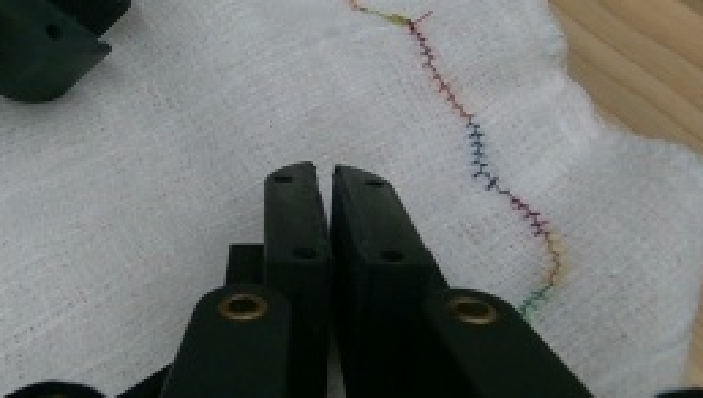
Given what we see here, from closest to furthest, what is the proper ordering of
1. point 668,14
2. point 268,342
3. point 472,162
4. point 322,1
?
point 268,342, point 472,162, point 322,1, point 668,14

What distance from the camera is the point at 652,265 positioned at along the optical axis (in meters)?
0.119

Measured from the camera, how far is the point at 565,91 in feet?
0.461

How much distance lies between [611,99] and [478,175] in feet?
0.177

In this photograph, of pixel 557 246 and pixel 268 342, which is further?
pixel 557 246

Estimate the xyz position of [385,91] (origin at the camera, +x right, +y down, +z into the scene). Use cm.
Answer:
(0.7, -2.3, 12.7)

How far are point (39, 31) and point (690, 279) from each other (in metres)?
0.129

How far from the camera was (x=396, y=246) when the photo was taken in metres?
0.076

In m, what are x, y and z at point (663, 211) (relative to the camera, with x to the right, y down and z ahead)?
(0.061, 0.002, 0.125)

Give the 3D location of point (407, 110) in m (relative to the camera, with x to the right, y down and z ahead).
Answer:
(0.011, -0.019, 0.126)

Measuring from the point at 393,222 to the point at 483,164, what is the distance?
1.97 inches

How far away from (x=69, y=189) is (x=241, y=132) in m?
0.037

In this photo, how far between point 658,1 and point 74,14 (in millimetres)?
153

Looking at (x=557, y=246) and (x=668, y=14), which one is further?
(x=668, y=14)

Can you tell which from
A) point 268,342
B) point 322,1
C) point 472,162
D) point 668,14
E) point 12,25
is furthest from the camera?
point 668,14

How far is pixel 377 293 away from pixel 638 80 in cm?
11.6

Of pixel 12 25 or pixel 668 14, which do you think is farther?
pixel 668 14

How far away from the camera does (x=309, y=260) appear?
72 mm

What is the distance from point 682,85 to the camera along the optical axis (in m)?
0.159

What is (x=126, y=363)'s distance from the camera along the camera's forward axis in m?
0.086

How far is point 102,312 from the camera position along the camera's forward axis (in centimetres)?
9.1

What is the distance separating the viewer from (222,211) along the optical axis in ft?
0.336

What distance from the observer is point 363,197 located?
8.7 centimetres
